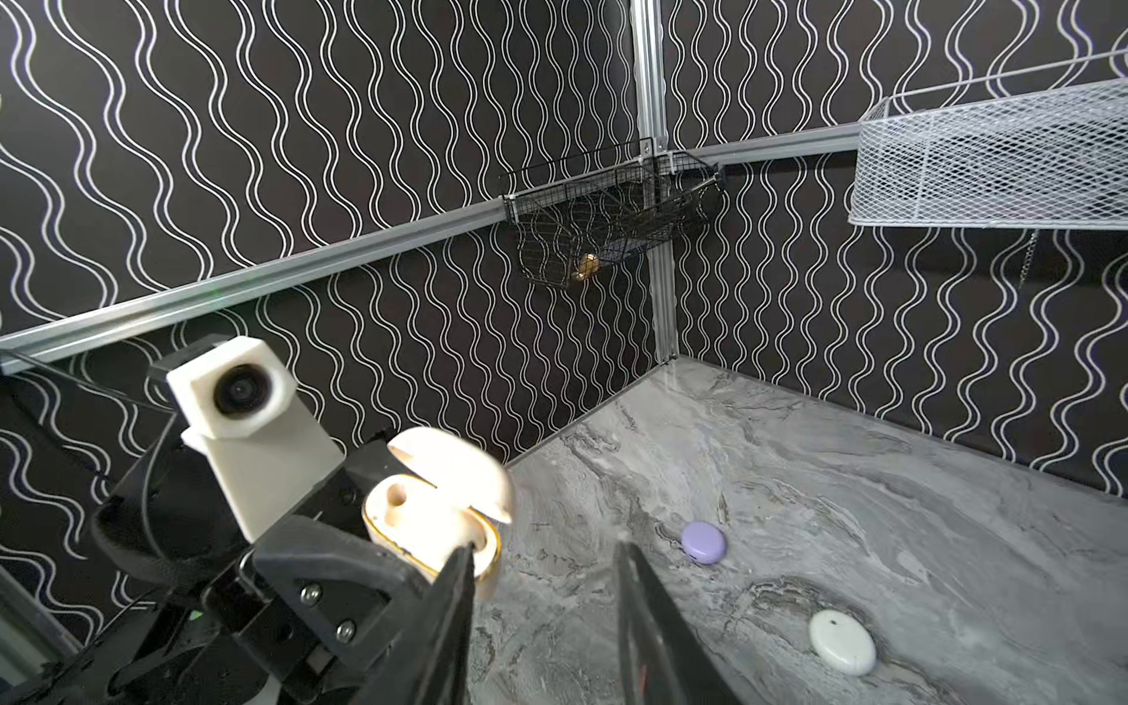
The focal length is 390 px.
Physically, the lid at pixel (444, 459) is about 4.9 centimetres in length.
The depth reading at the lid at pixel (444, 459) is 13.9 centimetres.
